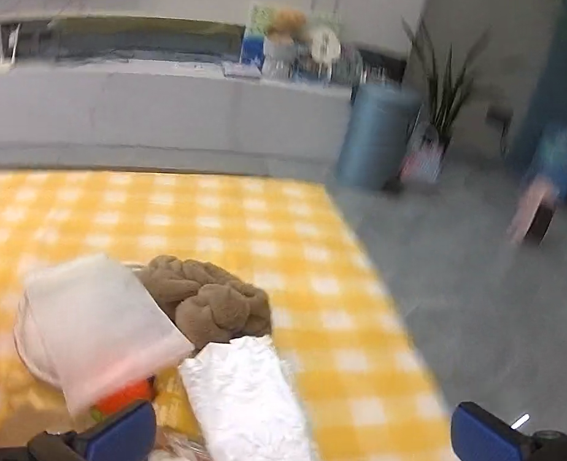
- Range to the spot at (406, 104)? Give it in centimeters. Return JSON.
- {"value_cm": 156.4}
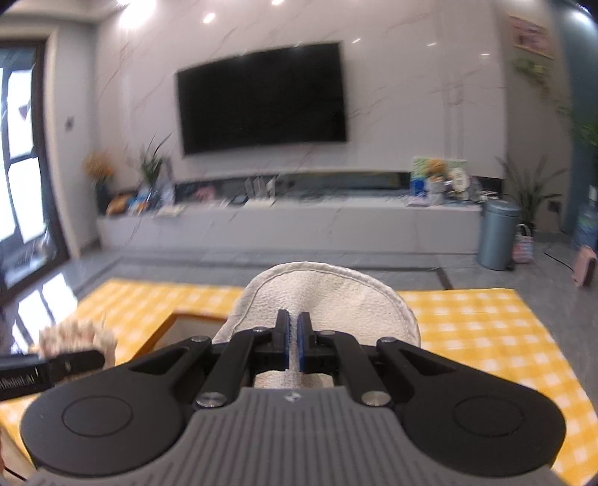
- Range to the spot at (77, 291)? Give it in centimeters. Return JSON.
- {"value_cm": 148.8}
